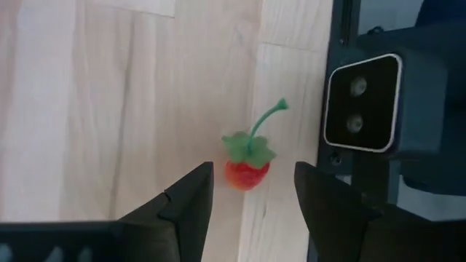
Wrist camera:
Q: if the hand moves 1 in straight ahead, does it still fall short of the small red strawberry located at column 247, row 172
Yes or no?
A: No
